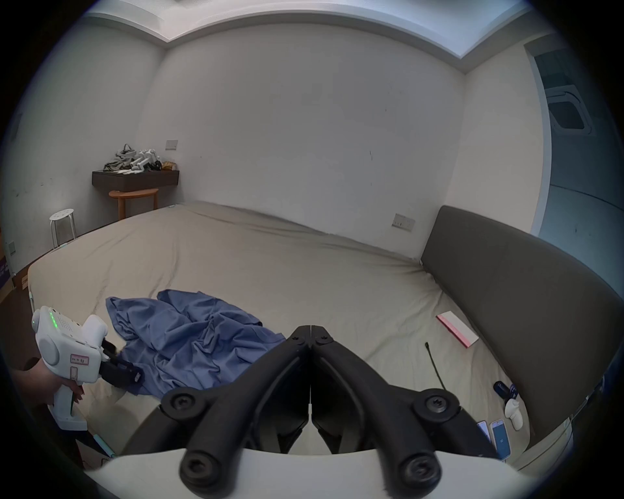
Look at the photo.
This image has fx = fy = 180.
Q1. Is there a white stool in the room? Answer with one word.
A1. Yes

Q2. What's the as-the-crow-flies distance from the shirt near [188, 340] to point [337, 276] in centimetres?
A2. 63.0 centimetres.

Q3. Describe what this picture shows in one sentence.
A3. A wide-angle view of a bedroom shows a crumpled blue cloth on a bed with a beige sheet, a black gripper in the foreground, and a hand holding a white device at the left.

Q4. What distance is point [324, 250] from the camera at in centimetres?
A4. 104.0 centimetres.

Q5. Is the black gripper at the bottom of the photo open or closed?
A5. The gripper is closed.

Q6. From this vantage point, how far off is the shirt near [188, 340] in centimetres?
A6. 30.3 centimetres.

